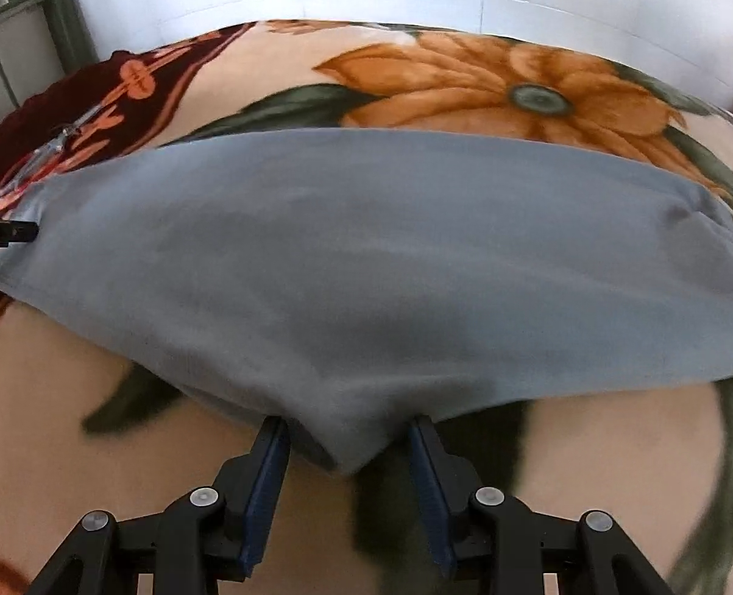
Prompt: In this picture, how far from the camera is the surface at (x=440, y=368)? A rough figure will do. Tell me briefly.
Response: Roughly 5 inches from the viewpoint.

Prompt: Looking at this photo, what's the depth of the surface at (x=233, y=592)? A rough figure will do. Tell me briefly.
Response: 4 inches, roughly.

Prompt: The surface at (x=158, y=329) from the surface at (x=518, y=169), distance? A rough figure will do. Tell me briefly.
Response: 8 inches or so.

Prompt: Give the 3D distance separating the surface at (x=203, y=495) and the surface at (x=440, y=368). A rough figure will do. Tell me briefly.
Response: My estimate is 4 inches.

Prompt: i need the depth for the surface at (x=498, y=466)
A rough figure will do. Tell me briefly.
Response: 5 inches from the camera.

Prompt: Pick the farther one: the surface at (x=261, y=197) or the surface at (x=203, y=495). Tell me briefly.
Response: Looks like the surface at (x=261, y=197).

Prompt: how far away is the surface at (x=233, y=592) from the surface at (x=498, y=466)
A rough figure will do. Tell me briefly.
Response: Around 4 inches, point to point.

